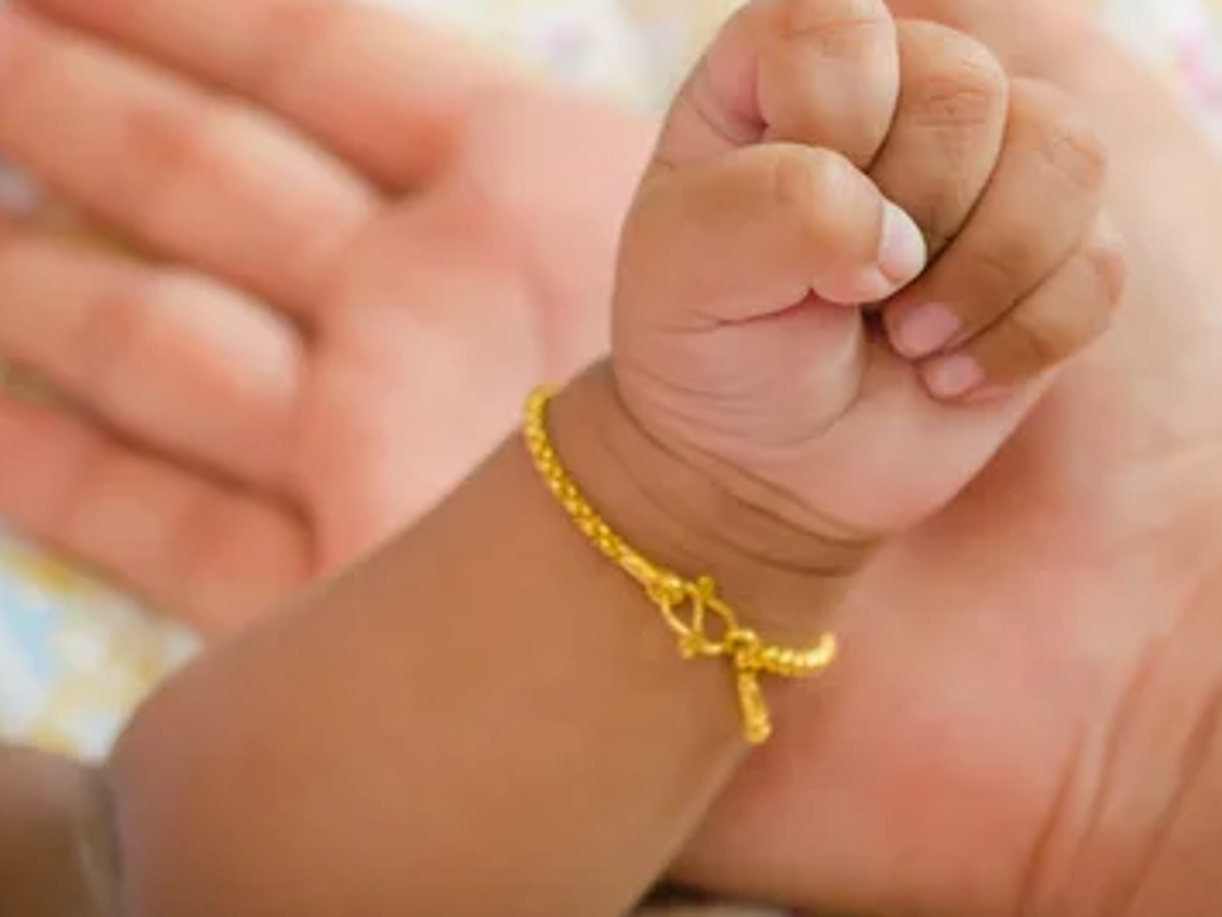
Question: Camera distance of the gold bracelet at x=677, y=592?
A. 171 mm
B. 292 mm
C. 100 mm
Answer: B. 292 mm

